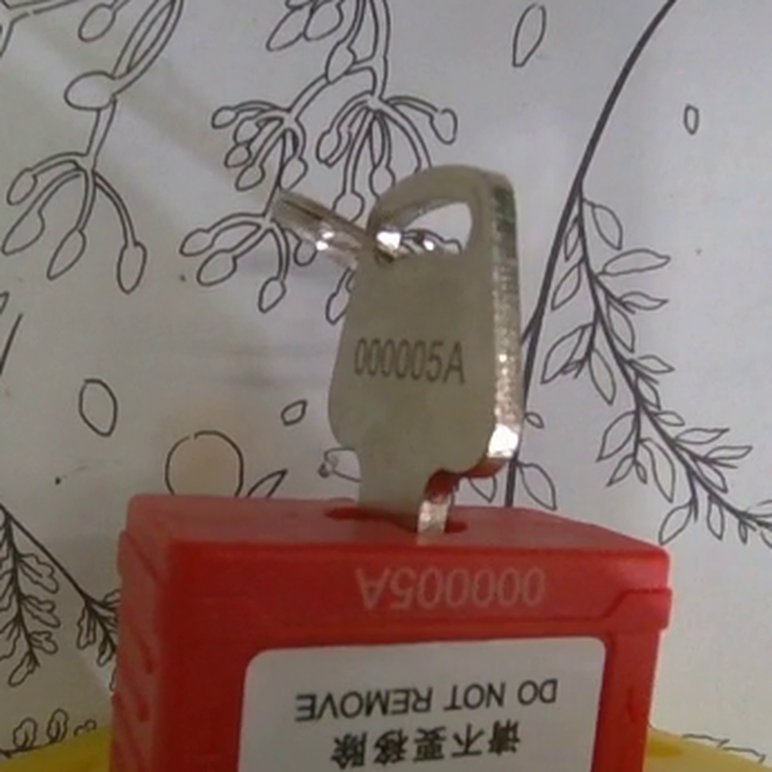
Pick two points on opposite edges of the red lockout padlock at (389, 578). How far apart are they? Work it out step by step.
Physical span ~ 4.0 cm
Edges: (122, 562), (670, 595)
Span in the image = sqrt((670 - 122)**2 + (595 - 562)**2) = 549 px
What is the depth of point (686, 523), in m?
0.094
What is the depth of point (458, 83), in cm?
9.4
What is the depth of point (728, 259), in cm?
9.3
